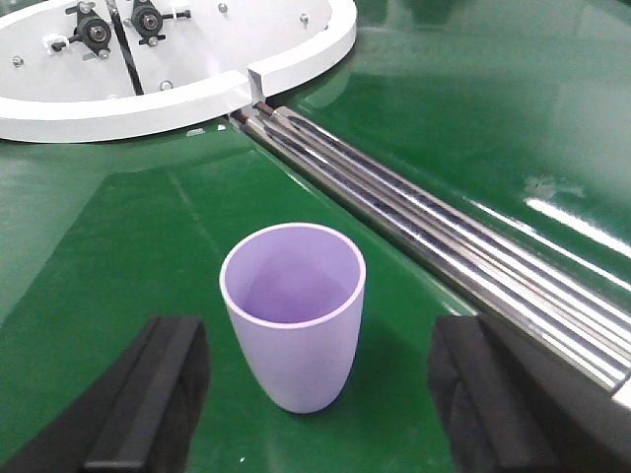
I'd like the distance from the camera to the point at (160, 29). Answer in mm.
Approx. 998mm
The point at (160, 29) is how far from the point at (595, 84) in mm?
Approx. 799mm
Less than 1000mm between the lens and the point at (178, 170)?
Yes
Depth of the point at (36, 23) from the viewer in mm?
Approx. 866mm
Please determine how far apart the point at (614, 84) and the point at (36, 23) are. Answer in mm.
Approx. 920mm
Could you check which is nearer to the camera, the point at (595, 84) or the point at (324, 399)?
The point at (324, 399)
Estimate the camera's range to the point at (614, 84). Answer in mm.
Approx. 613mm
